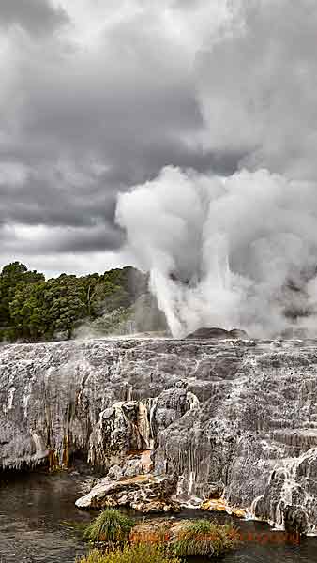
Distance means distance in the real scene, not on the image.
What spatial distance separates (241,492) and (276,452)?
1.85 m

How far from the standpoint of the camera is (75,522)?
20047 mm

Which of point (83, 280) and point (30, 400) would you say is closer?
point (30, 400)

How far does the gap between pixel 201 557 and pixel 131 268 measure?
182 feet

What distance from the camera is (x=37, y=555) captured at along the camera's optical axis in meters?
17.2

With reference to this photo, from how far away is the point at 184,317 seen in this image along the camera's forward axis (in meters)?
48.2

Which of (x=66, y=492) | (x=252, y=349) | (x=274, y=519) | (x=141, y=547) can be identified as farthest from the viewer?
(x=252, y=349)

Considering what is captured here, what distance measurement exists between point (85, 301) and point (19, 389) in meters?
36.5

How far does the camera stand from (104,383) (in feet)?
90.8

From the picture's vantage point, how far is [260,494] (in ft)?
66.7

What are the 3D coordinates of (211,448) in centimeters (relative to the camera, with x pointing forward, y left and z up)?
(2245, -200, -628)

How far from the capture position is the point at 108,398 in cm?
2712

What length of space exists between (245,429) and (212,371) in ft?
13.3

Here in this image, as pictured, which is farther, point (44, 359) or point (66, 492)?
point (44, 359)

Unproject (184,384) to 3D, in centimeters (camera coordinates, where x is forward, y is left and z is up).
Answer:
(2511, -109, -434)

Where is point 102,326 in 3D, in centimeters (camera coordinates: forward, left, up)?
(5506, 517, -412)

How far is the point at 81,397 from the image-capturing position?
27.8 m

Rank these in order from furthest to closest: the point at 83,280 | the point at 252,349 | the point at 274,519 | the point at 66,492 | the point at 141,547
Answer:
the point at 83,280
the point at 252,349
the point at 66,492
the point at 274,519
the point at 141,547

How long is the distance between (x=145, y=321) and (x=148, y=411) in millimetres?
30112

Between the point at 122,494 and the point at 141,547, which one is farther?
the point at 122,494

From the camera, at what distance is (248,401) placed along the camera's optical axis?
23641mm

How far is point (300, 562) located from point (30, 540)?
8.10 metres

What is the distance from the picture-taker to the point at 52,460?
2733 centimetres
